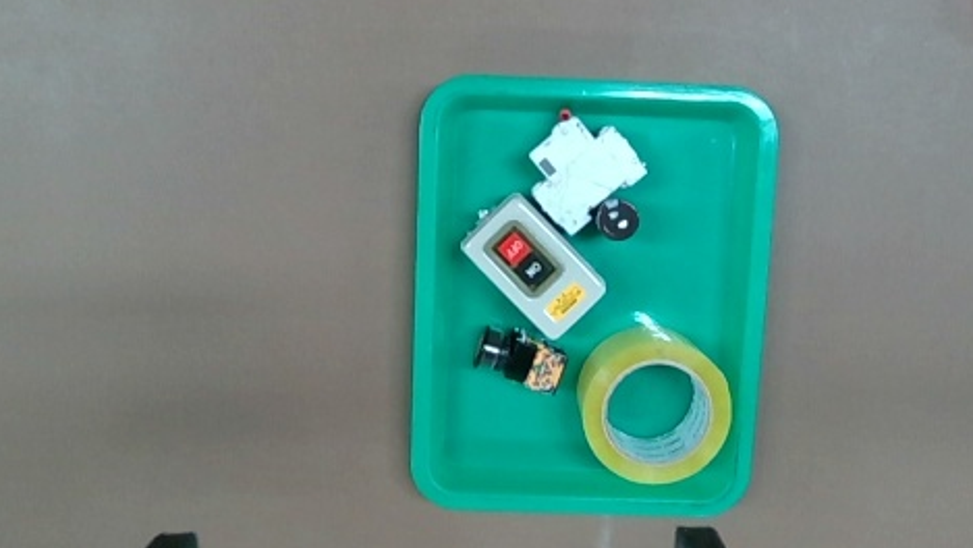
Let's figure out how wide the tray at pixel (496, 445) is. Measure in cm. Roughly 26.3 centimeters
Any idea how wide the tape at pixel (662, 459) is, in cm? Roughly 11.8 centimeters
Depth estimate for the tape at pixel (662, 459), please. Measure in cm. Roughly 60.5 centimeters
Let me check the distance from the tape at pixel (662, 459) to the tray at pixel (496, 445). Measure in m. Roughly 0.131 meters
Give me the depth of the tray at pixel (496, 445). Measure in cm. Roughly 64.4 centimeters
